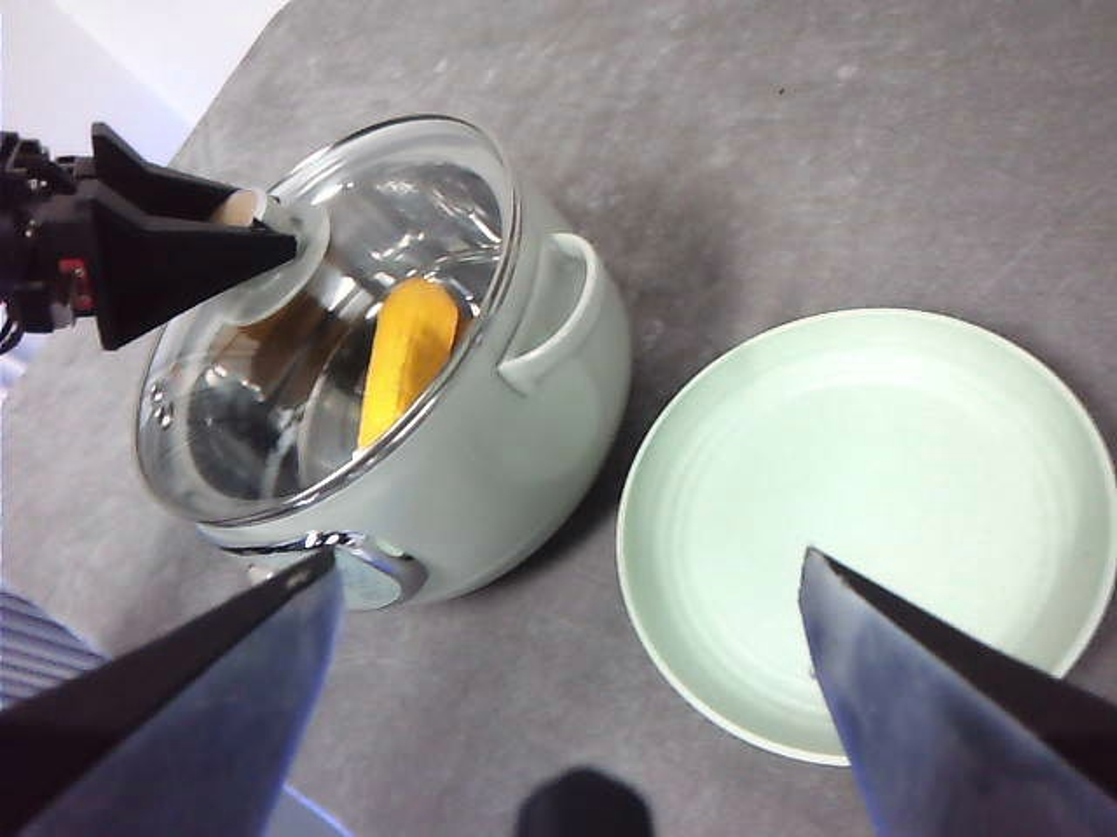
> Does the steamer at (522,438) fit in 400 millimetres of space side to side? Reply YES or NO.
YES
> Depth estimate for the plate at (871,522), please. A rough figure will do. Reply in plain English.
Maybe 343 millimetres.
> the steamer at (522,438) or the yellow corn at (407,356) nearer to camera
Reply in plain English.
The steamer, it seems.
